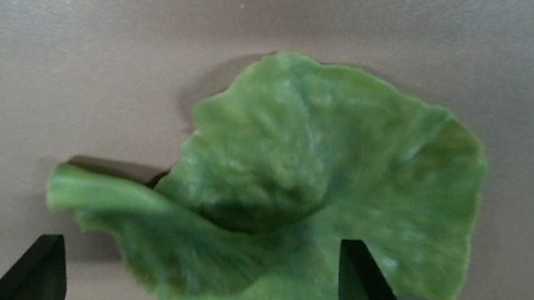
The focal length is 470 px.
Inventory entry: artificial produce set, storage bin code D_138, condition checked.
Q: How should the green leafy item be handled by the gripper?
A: It should be grasped gently at its thicker stem end to avoid tearing or crushing it.
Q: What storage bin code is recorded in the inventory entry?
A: D_138
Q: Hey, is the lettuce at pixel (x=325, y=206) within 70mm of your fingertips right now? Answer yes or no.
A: Yes
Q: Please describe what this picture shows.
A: A curled green leaf resembling lettuce rests on a plain greyish-beige surface, with two dark gripper fingertips visible at the bottom edge.
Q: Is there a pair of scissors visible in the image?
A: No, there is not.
